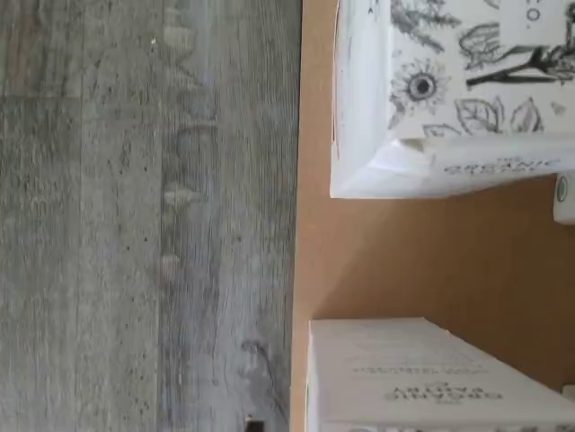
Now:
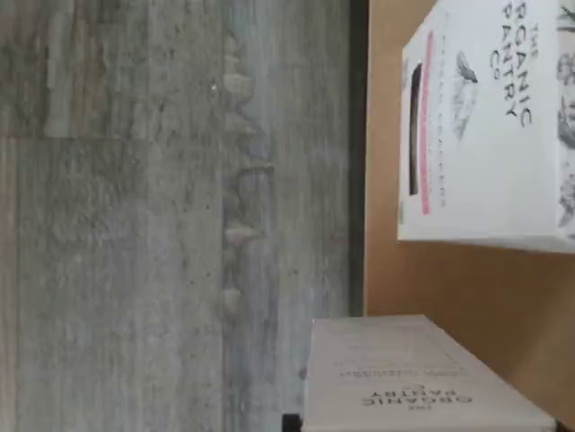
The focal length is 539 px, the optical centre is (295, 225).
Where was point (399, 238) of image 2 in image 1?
[330, 194]
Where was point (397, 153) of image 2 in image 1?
[330, 100]
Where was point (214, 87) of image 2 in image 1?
[153, 41]
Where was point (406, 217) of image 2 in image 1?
[332, 166]
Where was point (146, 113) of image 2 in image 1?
[82, 69]
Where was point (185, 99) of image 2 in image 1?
[122, 54]
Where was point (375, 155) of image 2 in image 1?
[307, 102]
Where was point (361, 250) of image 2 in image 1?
hidden
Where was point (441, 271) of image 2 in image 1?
[378, 229]
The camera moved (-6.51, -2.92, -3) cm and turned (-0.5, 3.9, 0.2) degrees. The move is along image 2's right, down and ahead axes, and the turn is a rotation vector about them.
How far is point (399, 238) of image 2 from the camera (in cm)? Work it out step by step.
In image 1: (330, 194)
Lens distortion: small
Without the rotation = (330, 194) rotated by (0.5, -3.9, -0.2) degrees = (293, 189)
Parallax in x = 293 - 399 = -106 px
Pixels from centre = 293 - 295 = -2 px
Depth = (focal length * move right - pixels from centre * move ahead) / parallax = (539 * (-6.51) - (-2) * (-3)) / (-106) = (-3508.89 - 6) / (-106) = -3514.89 / (-106) = 33.2 cm
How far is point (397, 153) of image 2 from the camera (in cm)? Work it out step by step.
In image 1: (330, 100)
Lens distortion: small
Without the rotation = (330, 100) rotated by (0.5, -3.9, -0.2) degrees = (293, 95)
Parallax in x = 293 - 397 = -104 px
Pixels from centre = 293 - 295 = -2 px
Depth = (focal length * move right - pixels from centre * move ahead) / parallax = (539 * (-6.51) - (-2) * (-3)) / (-104) = (-3508.89 - 6) / (-104) = -3514.89 / (-104) = 33.8 cm
